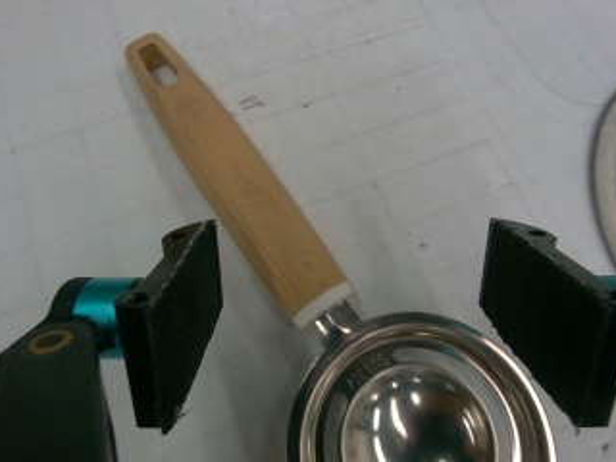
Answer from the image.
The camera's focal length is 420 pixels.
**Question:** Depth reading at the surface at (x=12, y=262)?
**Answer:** 138 millimeters.

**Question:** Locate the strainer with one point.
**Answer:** (x=401, y=399)

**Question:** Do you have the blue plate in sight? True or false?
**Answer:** False.

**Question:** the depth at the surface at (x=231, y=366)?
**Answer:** 129 millimeters.

